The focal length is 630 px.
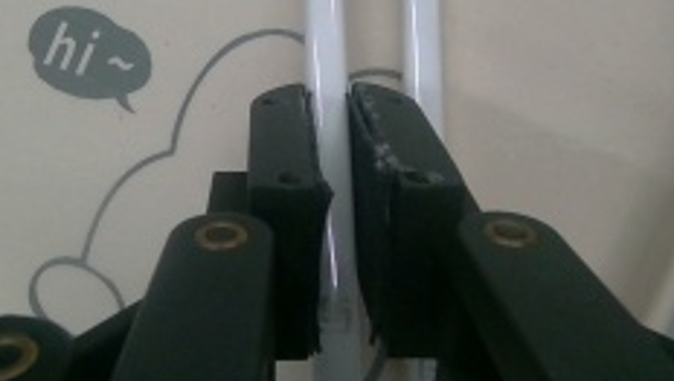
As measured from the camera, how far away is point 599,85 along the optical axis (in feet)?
0.338

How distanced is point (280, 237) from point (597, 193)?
0.168 feet

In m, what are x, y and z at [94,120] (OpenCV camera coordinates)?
(-0.049, -0.014, 0.123)

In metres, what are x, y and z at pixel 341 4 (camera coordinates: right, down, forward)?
(0.001, -0.035, 0.117)

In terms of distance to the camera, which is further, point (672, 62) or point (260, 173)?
point (672, 62)

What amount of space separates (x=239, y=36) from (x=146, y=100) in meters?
0.022

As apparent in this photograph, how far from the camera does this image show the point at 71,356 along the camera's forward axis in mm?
60

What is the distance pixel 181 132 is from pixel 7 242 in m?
0.042

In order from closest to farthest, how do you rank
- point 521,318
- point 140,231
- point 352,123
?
point 521,318 → point 352,123 → point 140,231

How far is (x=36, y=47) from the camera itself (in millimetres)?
130

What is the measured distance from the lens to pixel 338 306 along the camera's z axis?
0.304ft

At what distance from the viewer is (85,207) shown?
0.393ft

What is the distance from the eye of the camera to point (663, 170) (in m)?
0.098

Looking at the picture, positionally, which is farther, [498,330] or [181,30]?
[181,30]

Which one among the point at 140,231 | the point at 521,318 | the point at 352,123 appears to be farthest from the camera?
the point at 140,231

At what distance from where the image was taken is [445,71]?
0.359ft

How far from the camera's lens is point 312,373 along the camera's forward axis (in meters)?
0.091

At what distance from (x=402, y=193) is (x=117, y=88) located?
73 millimetres

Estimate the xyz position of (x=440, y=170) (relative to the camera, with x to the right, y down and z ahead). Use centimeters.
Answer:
(1.3, -0.3, 8.0)

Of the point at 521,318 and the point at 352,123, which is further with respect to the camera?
the point at 352,123

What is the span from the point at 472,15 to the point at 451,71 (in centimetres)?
1.1

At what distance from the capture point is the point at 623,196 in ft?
0.323

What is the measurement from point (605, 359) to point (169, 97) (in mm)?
90
